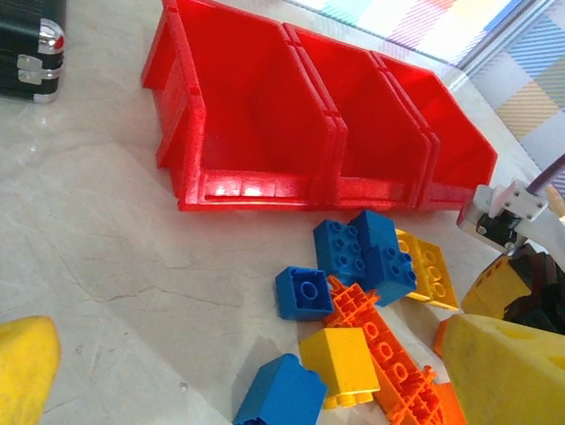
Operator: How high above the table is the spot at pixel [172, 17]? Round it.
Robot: 8 cm
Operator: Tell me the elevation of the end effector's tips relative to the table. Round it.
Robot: 14 cm
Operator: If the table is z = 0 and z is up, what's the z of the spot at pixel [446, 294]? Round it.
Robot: 2 cm
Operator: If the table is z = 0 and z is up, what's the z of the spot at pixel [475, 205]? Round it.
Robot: 11 cm
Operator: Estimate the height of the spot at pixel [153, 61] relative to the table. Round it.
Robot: 3 cm
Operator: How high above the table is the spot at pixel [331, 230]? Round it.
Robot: 2 cm
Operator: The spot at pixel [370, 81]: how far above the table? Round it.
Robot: 7 cm
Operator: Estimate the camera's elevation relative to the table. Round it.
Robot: 23 cm
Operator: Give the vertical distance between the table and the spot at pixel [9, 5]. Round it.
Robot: 7 cm
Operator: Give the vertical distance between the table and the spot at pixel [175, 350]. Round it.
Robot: 0 cm
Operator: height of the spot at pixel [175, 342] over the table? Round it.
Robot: 0 cm
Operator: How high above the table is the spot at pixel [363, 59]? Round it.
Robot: 7 cm
